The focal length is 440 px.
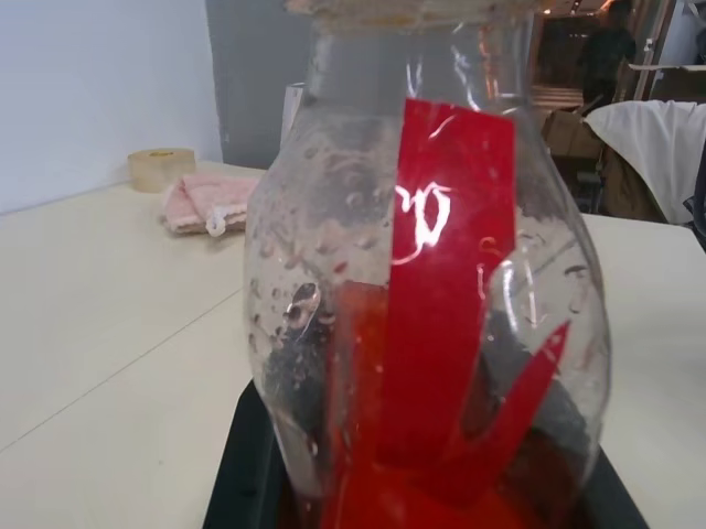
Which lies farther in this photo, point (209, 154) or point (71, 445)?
point (209, 154)

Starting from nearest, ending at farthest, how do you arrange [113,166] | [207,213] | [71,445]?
1. [71,445]
2. [207,213]
3. [113,166]

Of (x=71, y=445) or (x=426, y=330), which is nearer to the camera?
(x=426, y=330)

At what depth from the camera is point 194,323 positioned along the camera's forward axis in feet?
1.13

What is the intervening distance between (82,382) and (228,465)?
0.27 metres

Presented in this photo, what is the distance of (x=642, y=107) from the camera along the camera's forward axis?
4.039ft

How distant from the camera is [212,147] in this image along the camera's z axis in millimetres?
847

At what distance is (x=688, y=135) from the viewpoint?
116.7 centimetres

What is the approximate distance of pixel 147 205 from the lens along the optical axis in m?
0.59

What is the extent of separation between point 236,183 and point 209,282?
0.18m

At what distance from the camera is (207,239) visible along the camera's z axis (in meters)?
0.49

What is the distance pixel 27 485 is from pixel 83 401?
5.7 centimetres

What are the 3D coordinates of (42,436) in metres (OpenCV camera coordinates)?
(-0.174, 0.095, 0.241)

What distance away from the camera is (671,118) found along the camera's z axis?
46.95 inches

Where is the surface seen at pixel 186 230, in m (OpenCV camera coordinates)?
(-0.188, -0.043, 0.493)

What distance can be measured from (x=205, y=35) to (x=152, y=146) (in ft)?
0.76

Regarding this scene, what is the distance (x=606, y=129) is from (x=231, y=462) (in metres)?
1.52

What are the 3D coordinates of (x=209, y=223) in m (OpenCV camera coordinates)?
(-0.149, -0.047, 0.452)

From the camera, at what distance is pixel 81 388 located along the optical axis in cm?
27.5

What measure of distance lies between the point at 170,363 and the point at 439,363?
284 millimetres

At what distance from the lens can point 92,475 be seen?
0.22 metres

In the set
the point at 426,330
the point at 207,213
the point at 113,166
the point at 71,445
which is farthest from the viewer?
the point at 113,166
